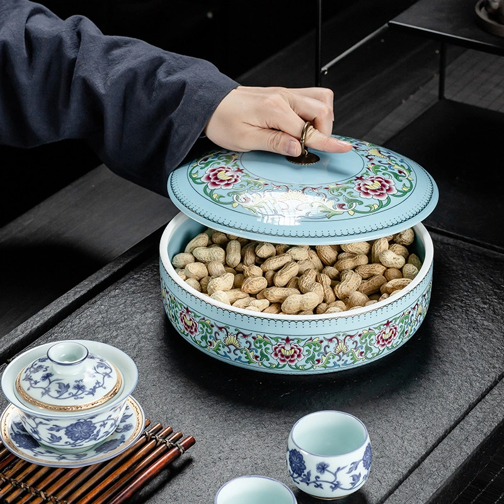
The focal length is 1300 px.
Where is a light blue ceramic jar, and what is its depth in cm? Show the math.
Location: (302, 220)
Edges: (162, 279), (423, 226)
Size in the image = sqrt((423 - 162)^2 + (279 - 226)^2) = 266 px
True size ≈ 22.9 cm
Distance = focal length * true size / size in the image = 1300 * 22.9 / 266 = 111.9 cm
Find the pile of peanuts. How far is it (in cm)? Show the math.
Location: (296, 271)
Edges: (175, 269), (415, 273)
Size in the image = sqrt((415 - 175)^2 + (273 - 269)^2) = 240 px
True size ≈ 21.3 cm
Distance = focal length * true size / size in the image = 1300 * 21.3 / 240 = 115.4 cm
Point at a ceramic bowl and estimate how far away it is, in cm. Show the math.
Location: (290, 330)
Edges: (166, 309), (417, 328)
Size in the image = sqrt((417 - 166)^2 + (328 - 309)^2) = 252 px
True size ≈ 21.3 cm
Distance = focal length * true size / size in the image = 1300 * 21.3 / 252 = 109.9 cm
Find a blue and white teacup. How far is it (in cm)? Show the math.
Location: (329, 454)
Edges: (327, 499), (330, 411)
Size in the image = sqrt((330 - 327)^2 + (499 - 411)^2) = 88 px
True size ≈ 6.6 cm
Distance = focal length * true size / size in the image = 1300 * 6.6 / 88 = 97.5 cm
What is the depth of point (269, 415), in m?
1.08
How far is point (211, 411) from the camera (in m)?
1.08
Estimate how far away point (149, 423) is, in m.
1.05
